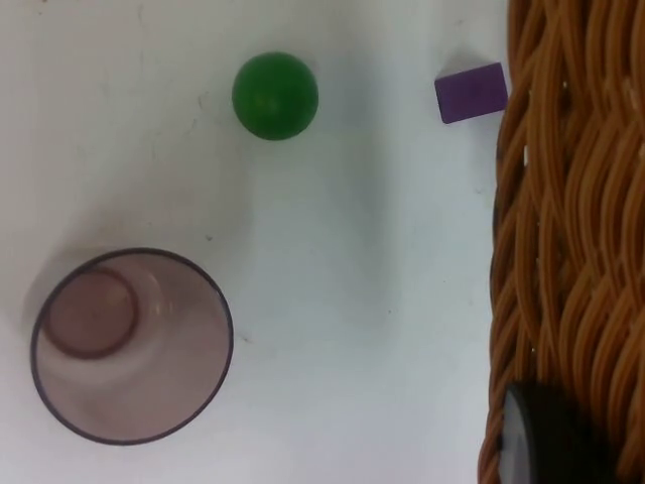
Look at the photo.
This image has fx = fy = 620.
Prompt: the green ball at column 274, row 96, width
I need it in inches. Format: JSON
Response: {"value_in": 1.7}

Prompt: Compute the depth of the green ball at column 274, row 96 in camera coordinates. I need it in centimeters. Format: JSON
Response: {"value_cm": 31.2}

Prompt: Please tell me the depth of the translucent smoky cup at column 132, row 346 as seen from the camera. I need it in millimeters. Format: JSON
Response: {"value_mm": 312}

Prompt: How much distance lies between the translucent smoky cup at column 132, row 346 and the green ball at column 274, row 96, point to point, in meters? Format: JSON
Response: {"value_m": 0.145}

